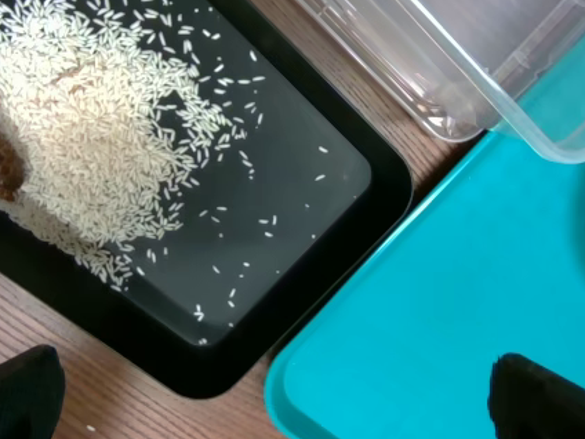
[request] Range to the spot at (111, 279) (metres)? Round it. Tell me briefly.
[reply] From the lens, the spot at (111, 279) is about 0.27 m away.
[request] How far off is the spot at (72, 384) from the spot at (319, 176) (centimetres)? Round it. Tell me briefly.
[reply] The spot at (319, 176) and the spot at (72, 384) sit about 21 cm from each other.
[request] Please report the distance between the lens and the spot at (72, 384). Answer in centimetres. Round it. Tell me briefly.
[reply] The range from the camera to the spot at (72, 384) is 29 cm.
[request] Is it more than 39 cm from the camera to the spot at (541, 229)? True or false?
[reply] false
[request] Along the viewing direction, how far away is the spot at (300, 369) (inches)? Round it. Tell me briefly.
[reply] The spot at (300, 369) sits 12 in from the camera.
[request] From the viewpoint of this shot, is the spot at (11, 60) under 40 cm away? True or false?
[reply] true
